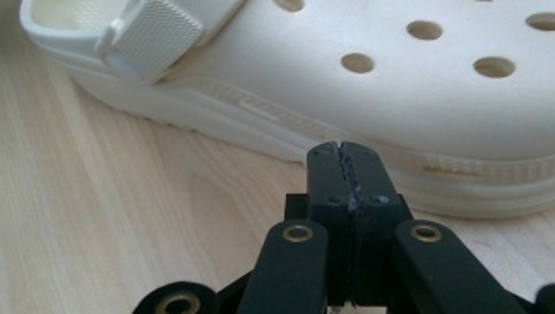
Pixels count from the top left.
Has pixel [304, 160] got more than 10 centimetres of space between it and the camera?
yes
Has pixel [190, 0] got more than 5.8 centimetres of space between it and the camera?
yes
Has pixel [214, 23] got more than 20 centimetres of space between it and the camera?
no
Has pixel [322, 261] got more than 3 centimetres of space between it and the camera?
yes
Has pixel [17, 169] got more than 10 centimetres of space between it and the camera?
yes
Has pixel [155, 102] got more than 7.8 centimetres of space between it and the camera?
yes
